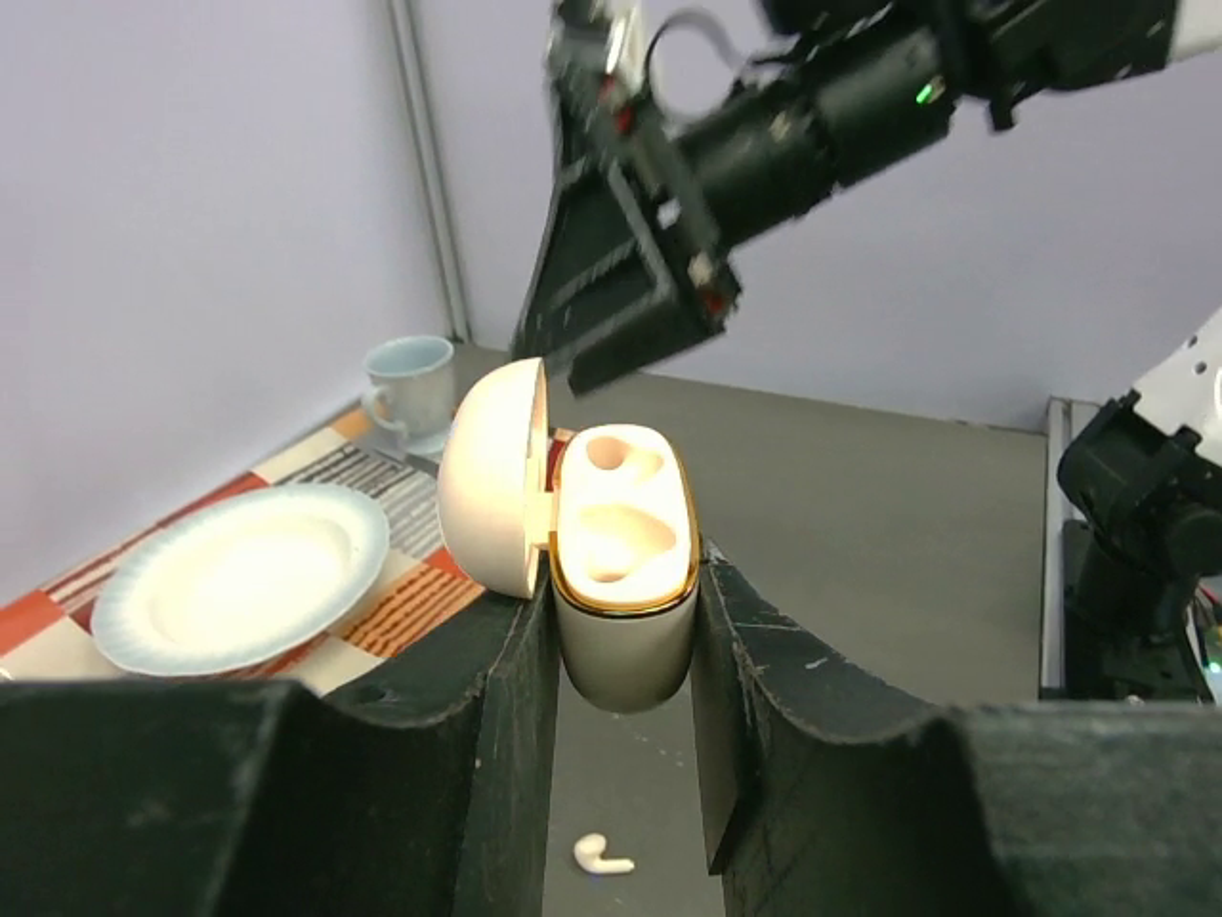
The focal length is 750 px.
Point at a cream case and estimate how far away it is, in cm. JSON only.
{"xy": [617, 533], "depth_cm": 11.6}
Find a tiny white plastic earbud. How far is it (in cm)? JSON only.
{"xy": [587, 851], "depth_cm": 38.7}
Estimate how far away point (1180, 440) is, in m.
0.394
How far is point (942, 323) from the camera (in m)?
0.754
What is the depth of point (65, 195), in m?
0.581
